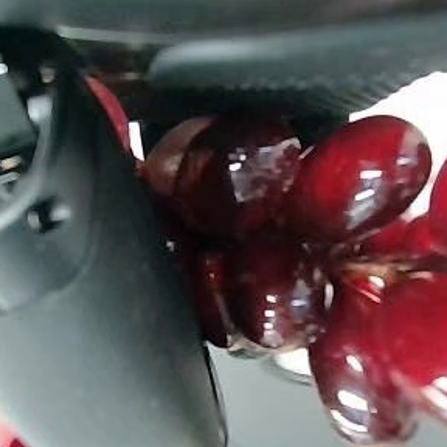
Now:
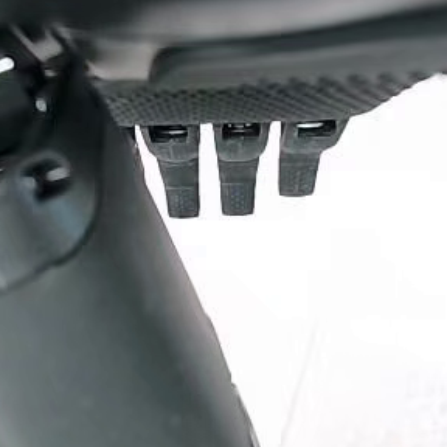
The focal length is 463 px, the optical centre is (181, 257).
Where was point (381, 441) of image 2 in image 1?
out of view
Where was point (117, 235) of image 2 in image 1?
on the gripper
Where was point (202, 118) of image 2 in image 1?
on the gripper
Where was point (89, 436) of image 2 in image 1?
moved
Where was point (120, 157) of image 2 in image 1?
on the gripper
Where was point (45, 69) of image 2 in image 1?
on the gripper
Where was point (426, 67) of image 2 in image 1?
on the gripper
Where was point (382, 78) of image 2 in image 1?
on the gripper
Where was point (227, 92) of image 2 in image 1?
on the gripper
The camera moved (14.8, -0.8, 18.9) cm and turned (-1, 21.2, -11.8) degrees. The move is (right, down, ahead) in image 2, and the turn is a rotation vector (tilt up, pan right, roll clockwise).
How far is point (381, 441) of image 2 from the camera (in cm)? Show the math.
In image 1: out of view, so can't triangulate
Depth by eye ≈ 48.9 cm
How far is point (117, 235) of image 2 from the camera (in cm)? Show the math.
In image 1: it moves with the camera, so can't triangulate
Depth by eye ≈ 5.9 cm
